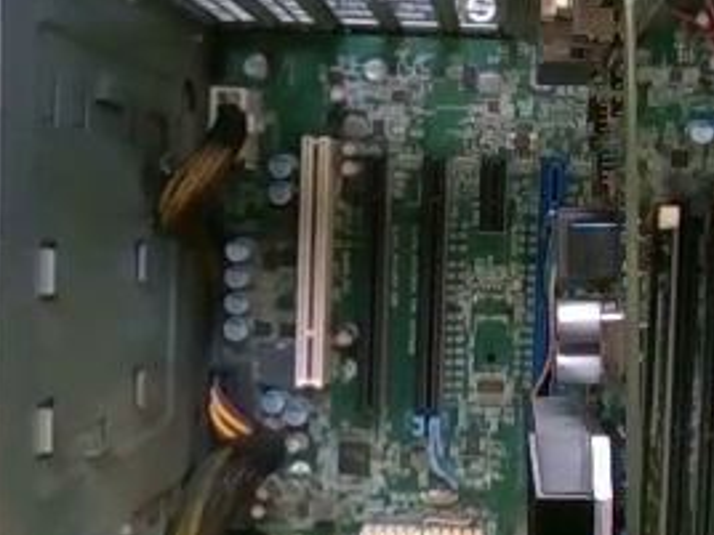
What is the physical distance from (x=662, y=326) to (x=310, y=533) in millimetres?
145

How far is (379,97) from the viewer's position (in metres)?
0.369

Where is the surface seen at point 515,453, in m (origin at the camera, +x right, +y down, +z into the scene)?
(0.056, 0.066, 0.368)

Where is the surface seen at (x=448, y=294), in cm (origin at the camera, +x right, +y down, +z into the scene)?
(3.3, 0.9, 36.9)

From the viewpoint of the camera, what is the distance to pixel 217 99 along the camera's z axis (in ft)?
1.185

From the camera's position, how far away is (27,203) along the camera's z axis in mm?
254

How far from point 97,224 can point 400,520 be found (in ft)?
0.507

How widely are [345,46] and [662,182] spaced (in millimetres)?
119

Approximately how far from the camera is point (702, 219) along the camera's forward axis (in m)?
0.347

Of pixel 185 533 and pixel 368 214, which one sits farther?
pixel 368 214

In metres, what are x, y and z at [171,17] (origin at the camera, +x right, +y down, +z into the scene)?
(-0.056, -0.078, 0.339)

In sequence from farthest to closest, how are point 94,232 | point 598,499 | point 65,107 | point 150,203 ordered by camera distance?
point 150,203, point 94,232, point 65,107, point 598,499

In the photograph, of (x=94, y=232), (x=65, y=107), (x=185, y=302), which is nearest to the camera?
(x=65, y=107)

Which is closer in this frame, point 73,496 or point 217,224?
point 73,496

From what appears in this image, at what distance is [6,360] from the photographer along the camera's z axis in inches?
9.73

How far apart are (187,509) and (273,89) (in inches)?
5.88

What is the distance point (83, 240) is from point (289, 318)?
104 mm

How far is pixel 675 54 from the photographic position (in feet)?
1.158

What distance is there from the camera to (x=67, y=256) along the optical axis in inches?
10.88

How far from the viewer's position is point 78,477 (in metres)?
0.287

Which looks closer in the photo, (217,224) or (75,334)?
(75,334)

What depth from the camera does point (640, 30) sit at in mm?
342
